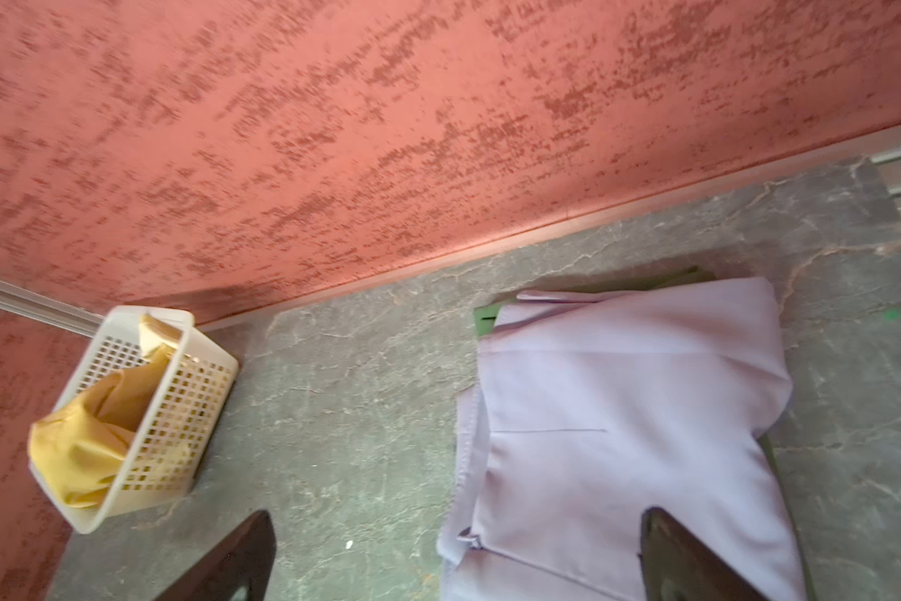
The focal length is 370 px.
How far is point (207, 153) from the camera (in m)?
0.351
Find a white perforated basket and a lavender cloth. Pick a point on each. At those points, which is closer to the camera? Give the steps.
White perforated basket: pixel (156, 474), depth ≈ 48.2 cm
Lavender cloth: pixel (618, 410), depth ≈ 23.8 cm
Comparison: 23.8 < 48.2
Closer to the camera: lavender cloth
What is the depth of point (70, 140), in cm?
34.8
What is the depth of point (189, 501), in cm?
52.8
